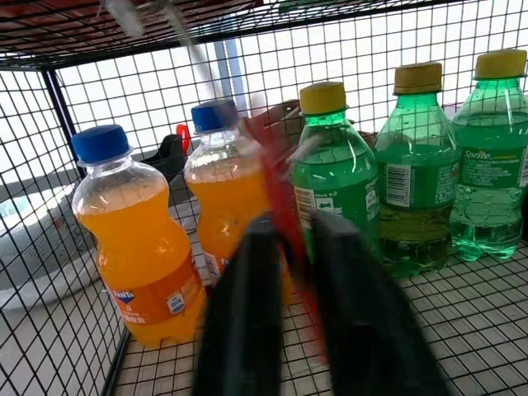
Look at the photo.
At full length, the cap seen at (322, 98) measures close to 3 cm.
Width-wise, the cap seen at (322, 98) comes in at 2 cm.
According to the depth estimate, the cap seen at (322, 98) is 21 cm from the camera.
